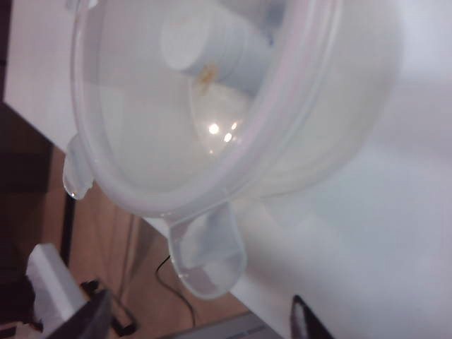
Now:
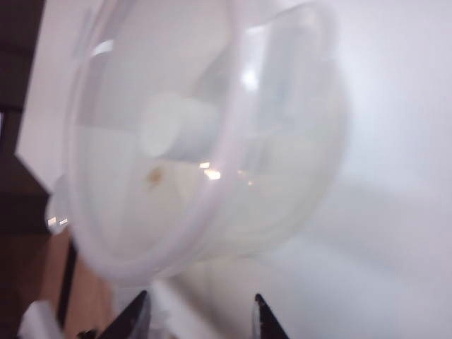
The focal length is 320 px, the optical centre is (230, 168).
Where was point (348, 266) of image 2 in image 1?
[371, 171]
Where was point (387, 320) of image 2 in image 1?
[411, 219]
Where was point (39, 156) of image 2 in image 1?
[30, 100]
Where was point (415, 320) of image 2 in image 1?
[442, 216]
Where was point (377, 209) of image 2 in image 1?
[406, 108]
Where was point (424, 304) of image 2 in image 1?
out of view
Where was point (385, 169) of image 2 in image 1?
[418, 64]
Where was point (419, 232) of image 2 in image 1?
out of view
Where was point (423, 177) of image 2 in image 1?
out of view
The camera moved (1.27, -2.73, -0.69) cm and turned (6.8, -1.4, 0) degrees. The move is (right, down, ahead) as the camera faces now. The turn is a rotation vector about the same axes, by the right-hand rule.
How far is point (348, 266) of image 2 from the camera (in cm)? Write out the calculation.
Match in image 1: (371, 171)
Lens distortion: small
With the camera's turn undone = (371, 171) rotated by (-6.8, 1.4, 0) degrees = (382, 209)
Parallax in y = 209 - 266 = -57 px
Pixels from centre = 209 - 168 = 41 px
Depth = (focal length · move down - pixels from centre · move ahead) / parallax = (320 · (-2.73) - 41 · (-0.69)) / (-57) = (-873.6 - (-28.29)) / (-57) = -845.31 / (-57) = 14.8 cm
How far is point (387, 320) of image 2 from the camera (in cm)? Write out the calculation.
Match in image 1: (411, 219)
Lens distortion: small
With the camera's turn undone = (411, 219) rotated by (-6.8, 1.4, 0) degrees = (427, 260)
Parallax in y = 260 - 320 = -60 px
Pixels from centre = 260 - 168 = 92 px
Depth = (focal length · move down - pixels from centre · move ahead) / parallax = (320 · (-2.73) - 92 · (-0.69)) / (-60) = (-873.6 - (-63.48)) / (-60) = -810.12 / (-60) = 13.5 cm
